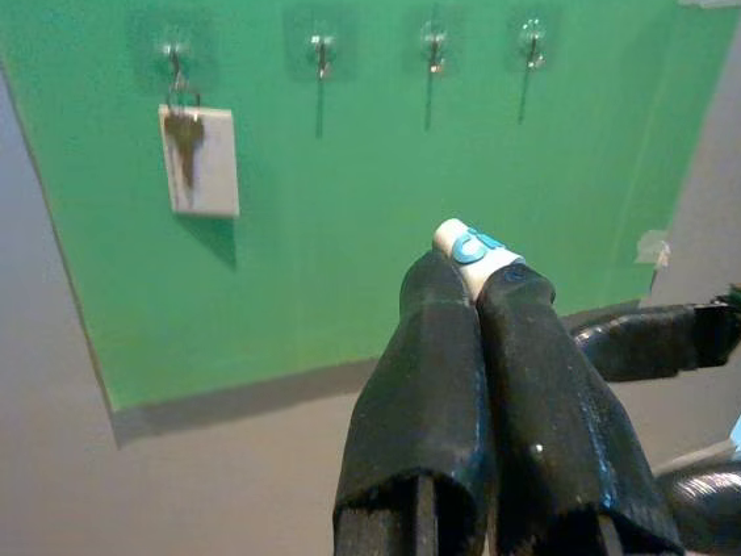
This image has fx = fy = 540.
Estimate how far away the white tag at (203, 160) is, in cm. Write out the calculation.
Physical size ≈ 4.8 cm
Endpoints: (164, 163), (235, 159)
Size in pixels = √((235 - 164)² + (163 - 159)²) = 71 px
Depth = focal length · physical size / size in pixels = 540 · 4.8 / 71 = 36.5 cm
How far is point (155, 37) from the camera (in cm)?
34.1
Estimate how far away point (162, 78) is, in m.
0.353
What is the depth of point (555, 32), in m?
0.460
